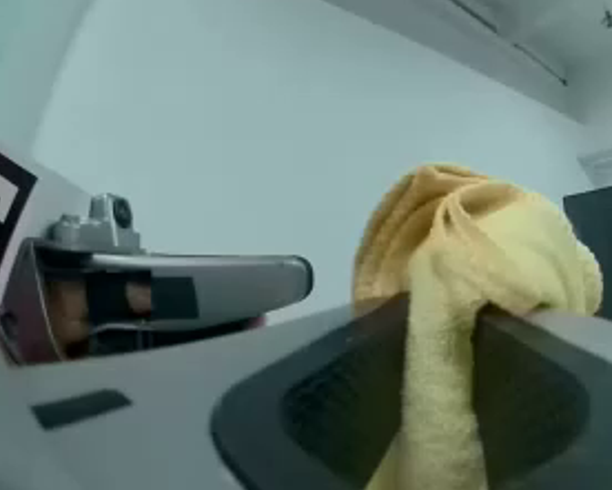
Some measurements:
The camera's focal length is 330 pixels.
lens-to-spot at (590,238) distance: 1.8 ft
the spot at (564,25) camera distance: 7.2 ft
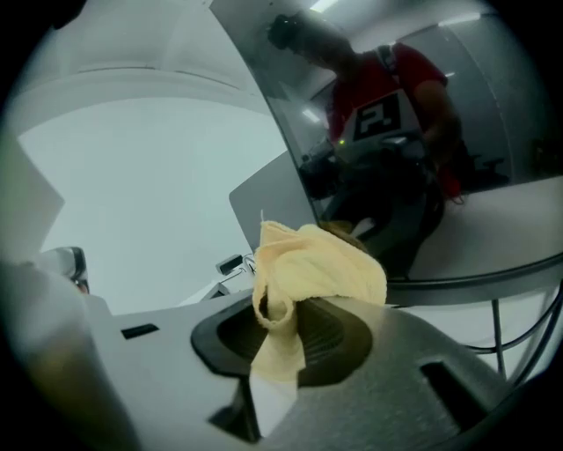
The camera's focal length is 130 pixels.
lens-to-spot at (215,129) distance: 4.2 ft
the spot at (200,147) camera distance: 3.6 ft
